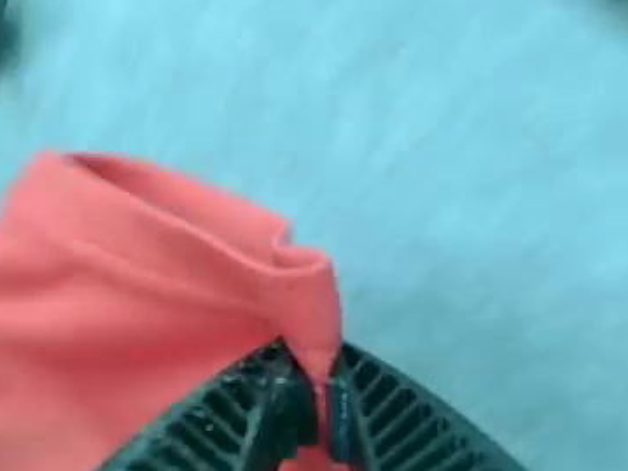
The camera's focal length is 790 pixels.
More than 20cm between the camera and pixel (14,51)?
Yes.
